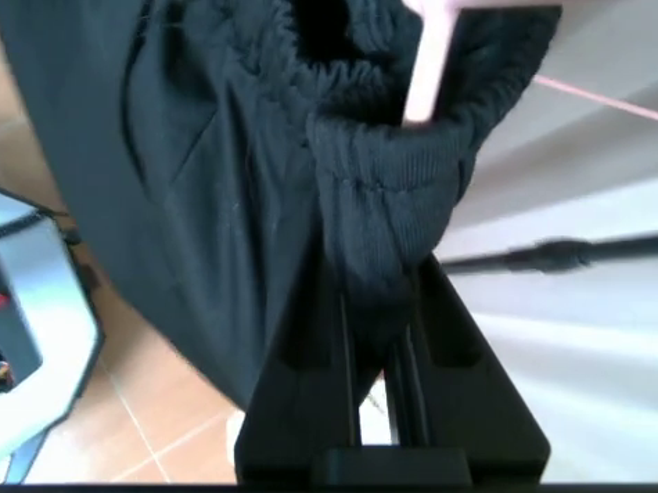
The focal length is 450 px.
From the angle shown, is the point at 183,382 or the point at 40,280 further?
the point at 183,382

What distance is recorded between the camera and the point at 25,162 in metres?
1.120

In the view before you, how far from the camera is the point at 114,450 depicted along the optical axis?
106.0cm

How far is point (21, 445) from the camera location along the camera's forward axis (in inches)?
31.81

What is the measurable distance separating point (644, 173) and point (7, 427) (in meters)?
1.078

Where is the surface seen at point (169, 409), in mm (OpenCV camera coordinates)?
(-396, 406, 1105)

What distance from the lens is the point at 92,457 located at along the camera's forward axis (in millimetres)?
1044

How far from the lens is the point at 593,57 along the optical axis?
1.816 feet

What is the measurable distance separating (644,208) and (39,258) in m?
0.976

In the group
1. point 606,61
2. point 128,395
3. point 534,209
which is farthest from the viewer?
point 128,395

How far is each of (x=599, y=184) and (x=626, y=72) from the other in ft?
0.514

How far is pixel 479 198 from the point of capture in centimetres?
85.6

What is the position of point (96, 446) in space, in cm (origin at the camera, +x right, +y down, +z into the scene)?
(-55.3, 47.6, 104.9)

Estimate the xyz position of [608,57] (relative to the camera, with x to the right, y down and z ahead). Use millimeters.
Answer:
(341, -230, 537)

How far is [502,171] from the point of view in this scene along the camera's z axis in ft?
2.554

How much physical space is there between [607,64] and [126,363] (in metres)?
1.119

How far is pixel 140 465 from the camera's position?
3.526ft

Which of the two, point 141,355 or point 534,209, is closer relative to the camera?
point 534,209

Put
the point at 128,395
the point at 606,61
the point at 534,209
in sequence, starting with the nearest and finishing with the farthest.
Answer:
the point at 606,61 < the point at 534,209 < the point at 128,395

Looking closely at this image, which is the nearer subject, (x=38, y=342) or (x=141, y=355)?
(x=38, y=342)

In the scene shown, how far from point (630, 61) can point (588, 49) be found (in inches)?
2.23

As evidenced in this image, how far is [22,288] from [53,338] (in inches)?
4.11

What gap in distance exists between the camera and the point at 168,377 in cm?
110.8
